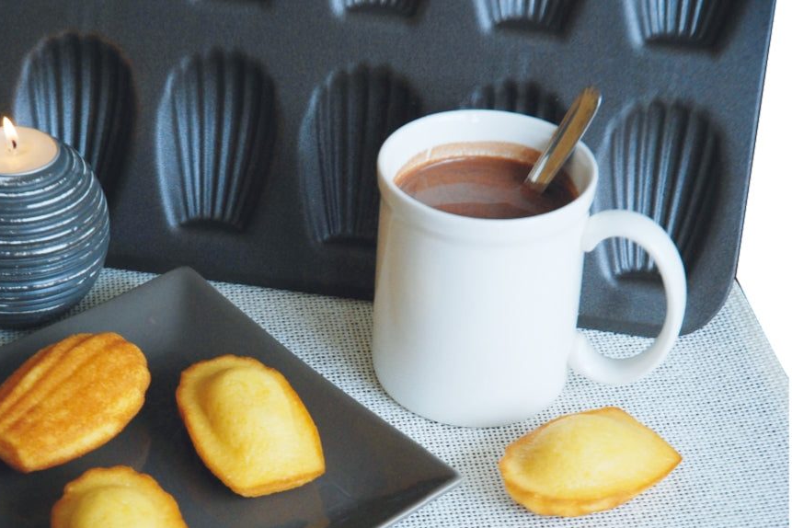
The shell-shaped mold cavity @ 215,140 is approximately 5 cm in width.
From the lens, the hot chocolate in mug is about 56 cm away.
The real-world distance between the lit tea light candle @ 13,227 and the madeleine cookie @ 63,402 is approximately 8 cm.
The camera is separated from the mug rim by 55 cm.
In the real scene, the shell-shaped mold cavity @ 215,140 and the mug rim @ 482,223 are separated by 15 cm, point to point.
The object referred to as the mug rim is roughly 8 cm long.
